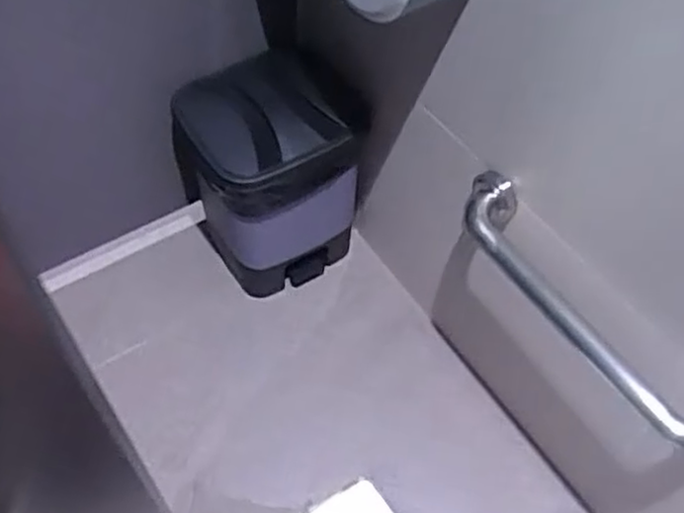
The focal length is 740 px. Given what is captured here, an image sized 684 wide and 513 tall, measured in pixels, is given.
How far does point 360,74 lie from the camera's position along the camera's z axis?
3.984ft

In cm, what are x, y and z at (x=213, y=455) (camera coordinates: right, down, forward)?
(-20.7, 31.7, 117.4)

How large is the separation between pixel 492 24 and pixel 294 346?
0.656 m

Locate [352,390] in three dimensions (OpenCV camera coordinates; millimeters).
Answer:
(15, 226, 1255)

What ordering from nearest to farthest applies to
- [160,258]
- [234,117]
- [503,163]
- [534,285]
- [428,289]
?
[534,285] < [503,163] < [234,117] < [160,258] < [428,289]

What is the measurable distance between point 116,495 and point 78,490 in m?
0.055

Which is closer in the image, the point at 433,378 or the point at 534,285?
the point at 534,285

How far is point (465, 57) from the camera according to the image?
92.0cm

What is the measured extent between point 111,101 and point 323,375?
0.633m

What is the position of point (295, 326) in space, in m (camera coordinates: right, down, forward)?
(-0.086, 0.124, 1.315)

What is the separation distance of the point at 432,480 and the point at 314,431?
0.200 meters

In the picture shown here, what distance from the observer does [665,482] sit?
0.958m

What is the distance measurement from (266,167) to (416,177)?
1.214 feet

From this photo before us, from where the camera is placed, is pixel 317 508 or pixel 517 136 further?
pixel 317 508

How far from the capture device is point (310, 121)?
1.111m

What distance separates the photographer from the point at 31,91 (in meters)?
1.338

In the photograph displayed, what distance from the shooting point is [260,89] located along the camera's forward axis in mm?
1148

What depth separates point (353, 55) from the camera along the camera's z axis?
1.199m

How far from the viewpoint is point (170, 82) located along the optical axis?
4.259 ft

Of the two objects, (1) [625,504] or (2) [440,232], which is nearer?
(1) [625,504]

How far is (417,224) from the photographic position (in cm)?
142.8

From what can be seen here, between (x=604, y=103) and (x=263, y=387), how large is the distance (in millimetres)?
707

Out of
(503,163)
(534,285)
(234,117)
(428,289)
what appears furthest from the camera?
(428,289)
